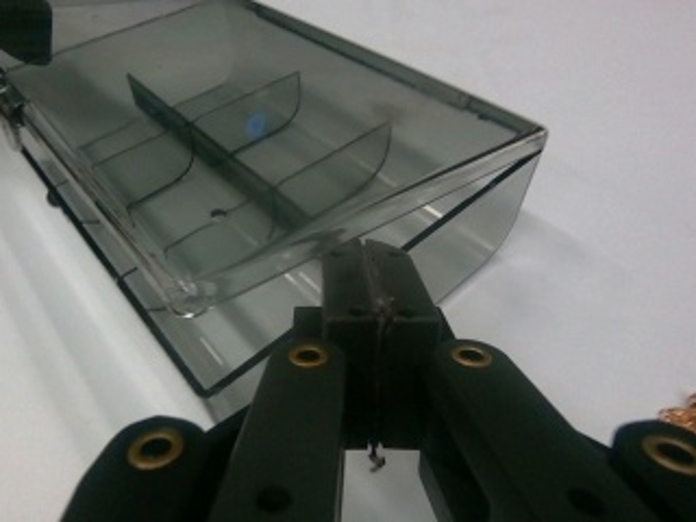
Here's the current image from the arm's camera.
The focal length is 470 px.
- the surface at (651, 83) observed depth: 26.1 cm
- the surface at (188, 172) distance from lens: 20.4 cm
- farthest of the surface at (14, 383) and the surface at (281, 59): the surface at (281, 59)
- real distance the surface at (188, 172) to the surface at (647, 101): 23.1 cm
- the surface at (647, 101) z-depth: 25.0 cm
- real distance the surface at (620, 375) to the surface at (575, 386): 1.5 cm
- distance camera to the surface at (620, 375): 14.7 cm
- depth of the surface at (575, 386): 14.4 cm
